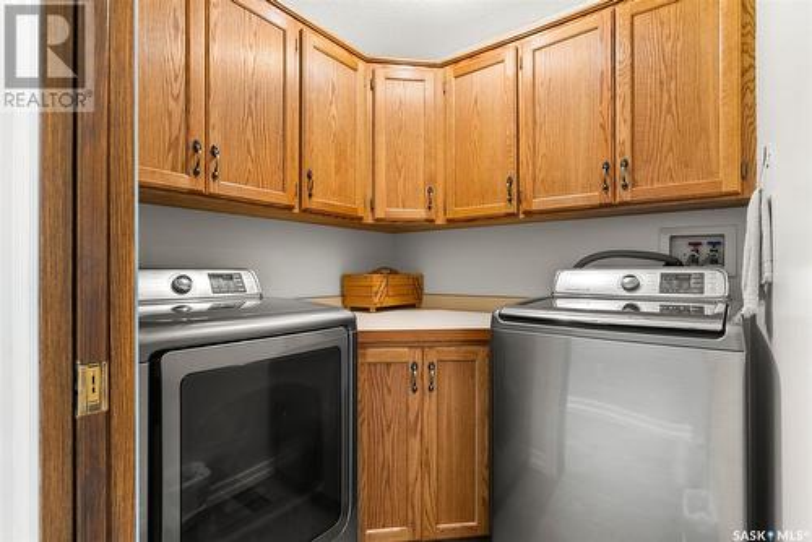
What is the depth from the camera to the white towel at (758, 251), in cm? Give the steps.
Edge pixels: (757, 187), (756, 313)
Actual size across the line of sight ≈ 32.9 cm
Size in the image = √((757 - 756)² + (313 - 187)²) = 126 px
Focal length ≈ 420 px
Depth = focal length × actual size / size in the image = 420 × 32.9 / 126 = 109.7 cm
